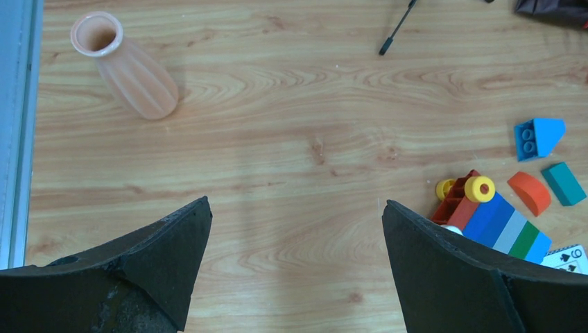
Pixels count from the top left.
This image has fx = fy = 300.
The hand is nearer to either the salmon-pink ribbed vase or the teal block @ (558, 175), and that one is the salmon-pink ribbed vase.
